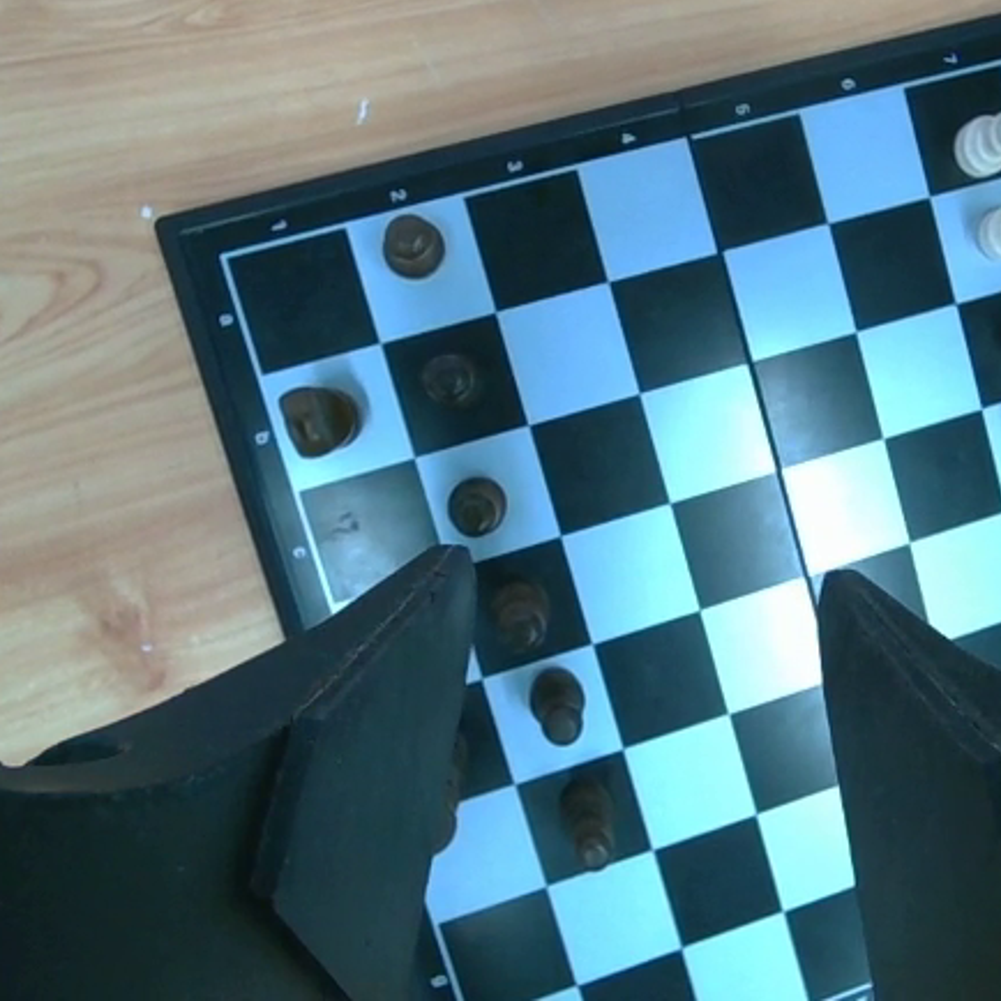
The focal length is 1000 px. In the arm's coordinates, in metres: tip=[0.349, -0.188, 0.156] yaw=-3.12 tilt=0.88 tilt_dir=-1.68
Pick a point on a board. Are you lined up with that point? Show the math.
Board: pixel (720, 298)
Going straight down, the gripper lands at: (578, 521)
Error right in the picture ≈ 0.038 m
Error up in the picture ≈ 0.062 m
Picture right, in the arm's axes = (cos(yaw), sin(yaw)) = (cos(-3.12), sin(-3.12)) = (-1.000, -0.022)
Picture up, in the arm's axes = (-sin(yaw), cos(yaw)) = (0.022, -1.000)
Move = error right · picture right + error up · picture up = 0.038 · (-1.000, -0.022) + 0.062 · (0.022, -1.000) = (-0.037, -0.063) m
Goal = tip + move = (0.349, -0.188) + (-0.037, -0.063) = (0.312, -0.251) m
Length of the move = √((-0.037)² + (-0.063)²) = 0.073 m
Lined up (within 0.02 m)? 0.073 ≥ 0.02, so no
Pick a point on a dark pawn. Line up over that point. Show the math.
Dark pawn: pixel (559, 700)
Going straight down, the gripper lands at: (578, 521)
Error right in the picture ≈ -0.005 m
Error up in the picture ≈ -0.048 m
Picture right, in the arm's axes = (cos(yaw), sin(yaw)) = (cos(-3.12), sin(-3.12)) = (-1.000, -0.022)
Picture up, in the arm's axes = (-sin(yaw), cos(yaw)) = (0.022, -1.000)
Move = error right · picture right + error up · picture up = -0.005 · (-1.000, -0.022) + (-0.048) · (0.022, -1.000) = (0.004, 0.048) m
Goal = tip + move = (0.349, -0.188) + (0.004, 0.048) = (0.353, -0.140) m
Length of the move = √(0.004² + 0.048²) = 0.048 m
Lined up before moving (within 0.02 m)? 0.048 ≥ 0.02, so no
